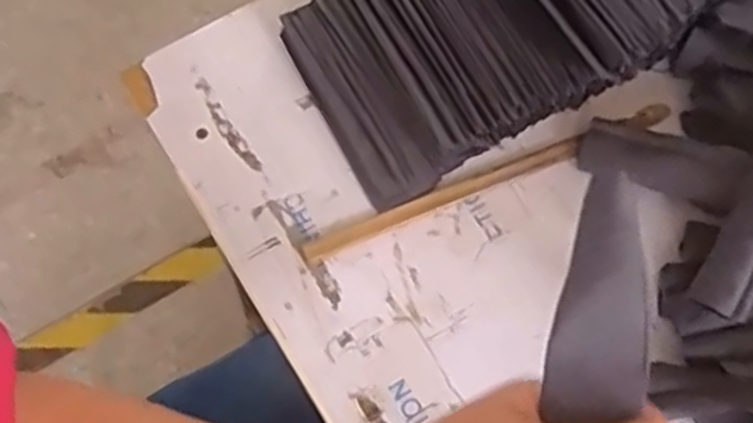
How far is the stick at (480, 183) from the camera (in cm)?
57.0
